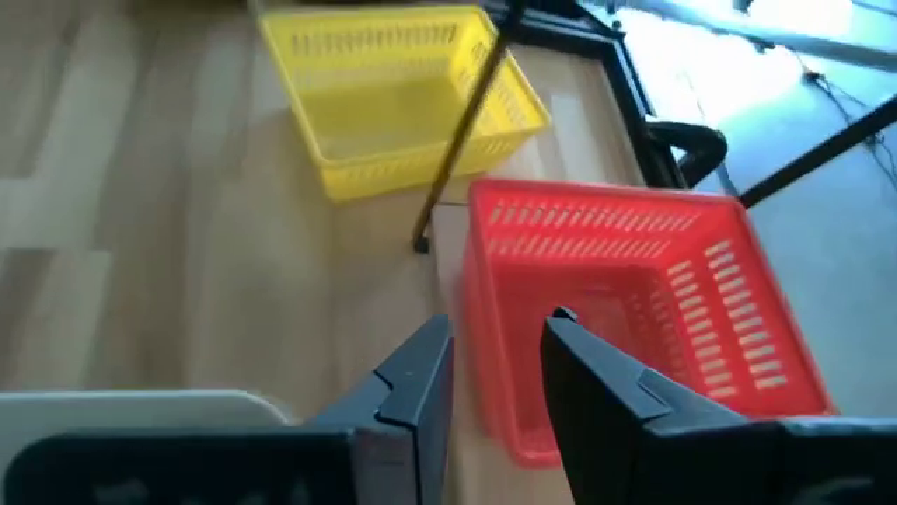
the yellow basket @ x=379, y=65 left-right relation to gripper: left
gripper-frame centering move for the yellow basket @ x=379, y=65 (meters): 0.068 to the left / 0.069 up
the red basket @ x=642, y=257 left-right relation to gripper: right
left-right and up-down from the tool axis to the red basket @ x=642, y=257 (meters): 0.104 to the right / 0.044 down
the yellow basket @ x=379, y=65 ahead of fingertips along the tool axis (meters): 0.270
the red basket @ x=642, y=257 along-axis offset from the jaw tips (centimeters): 16.7
